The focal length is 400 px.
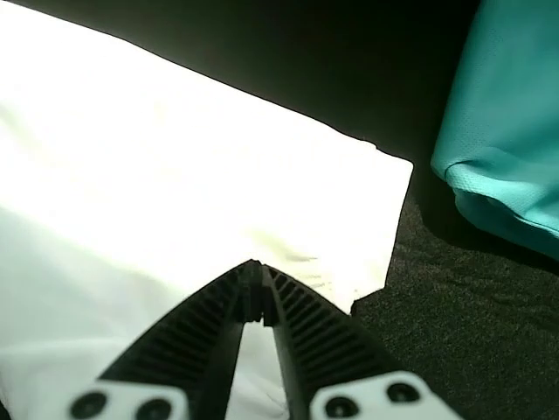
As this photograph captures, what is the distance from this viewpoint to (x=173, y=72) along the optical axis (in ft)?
0.663

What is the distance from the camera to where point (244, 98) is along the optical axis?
207 mm

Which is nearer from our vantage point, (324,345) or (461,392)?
(324,345)

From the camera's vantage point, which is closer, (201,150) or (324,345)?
(324,345)

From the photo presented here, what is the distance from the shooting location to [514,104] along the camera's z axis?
0.647ft

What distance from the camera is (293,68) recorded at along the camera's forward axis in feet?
0.695

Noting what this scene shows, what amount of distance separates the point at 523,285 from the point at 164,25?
0.795 feet

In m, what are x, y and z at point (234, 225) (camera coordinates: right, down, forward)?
(-0.020, 0.010, 0.196)

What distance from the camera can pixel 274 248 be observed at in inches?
7.79

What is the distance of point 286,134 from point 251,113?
21 mm

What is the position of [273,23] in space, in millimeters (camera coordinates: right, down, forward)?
(-1, -96, 211)

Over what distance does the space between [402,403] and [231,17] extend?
19.6 cm

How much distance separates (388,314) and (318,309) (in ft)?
0.413

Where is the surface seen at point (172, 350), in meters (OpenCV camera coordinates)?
(-0.023, 0.033, 0.089)

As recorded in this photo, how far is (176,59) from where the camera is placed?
203 mm

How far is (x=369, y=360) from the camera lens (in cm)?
8.6

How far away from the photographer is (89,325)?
18.2 cm

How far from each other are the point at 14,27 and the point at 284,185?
0.499ft

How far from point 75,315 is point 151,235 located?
4.8 centimetres

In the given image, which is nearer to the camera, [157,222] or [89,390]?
[89,390]

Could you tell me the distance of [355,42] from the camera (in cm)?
21.7
